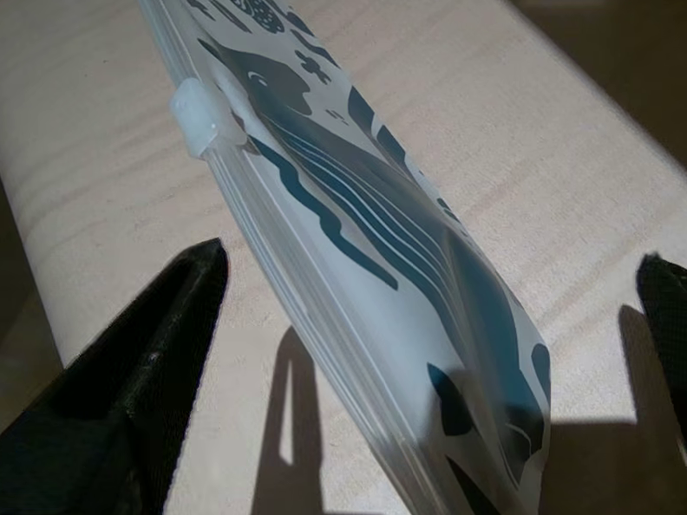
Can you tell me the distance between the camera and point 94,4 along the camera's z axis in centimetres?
25.0

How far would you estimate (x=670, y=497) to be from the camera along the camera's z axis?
0.128 m

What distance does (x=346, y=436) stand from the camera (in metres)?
0.154

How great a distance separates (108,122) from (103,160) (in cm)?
1.7

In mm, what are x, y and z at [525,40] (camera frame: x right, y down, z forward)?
(62, -74, 188)

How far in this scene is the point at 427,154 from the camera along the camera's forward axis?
7.14 inches

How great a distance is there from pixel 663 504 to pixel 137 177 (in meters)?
0.192

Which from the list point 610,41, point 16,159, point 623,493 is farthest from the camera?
point 16,159

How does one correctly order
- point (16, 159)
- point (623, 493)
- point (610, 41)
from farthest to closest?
point (16, 159), point (610, 41), point (623, 493)

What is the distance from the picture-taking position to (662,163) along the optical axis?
0.160 metres

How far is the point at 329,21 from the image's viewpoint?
0.213 metres

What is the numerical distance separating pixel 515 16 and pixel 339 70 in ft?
0.210

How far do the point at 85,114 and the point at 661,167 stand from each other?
0.677 ft

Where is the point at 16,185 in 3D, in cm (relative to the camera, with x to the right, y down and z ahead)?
(-12.5, -2.8, 22.7)

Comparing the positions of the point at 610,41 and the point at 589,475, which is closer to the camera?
the point at 589,475

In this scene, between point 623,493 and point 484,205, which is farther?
point 484,205

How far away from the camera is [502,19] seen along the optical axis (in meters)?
0.194

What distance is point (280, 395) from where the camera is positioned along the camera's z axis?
16.3cm

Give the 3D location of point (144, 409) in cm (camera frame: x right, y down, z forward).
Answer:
(-2.7, 2.1, 7.7)

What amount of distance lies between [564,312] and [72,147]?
186mm

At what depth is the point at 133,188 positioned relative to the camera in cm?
20.6

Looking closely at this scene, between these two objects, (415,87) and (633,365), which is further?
(415,87)

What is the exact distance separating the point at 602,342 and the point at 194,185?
0.461 feet
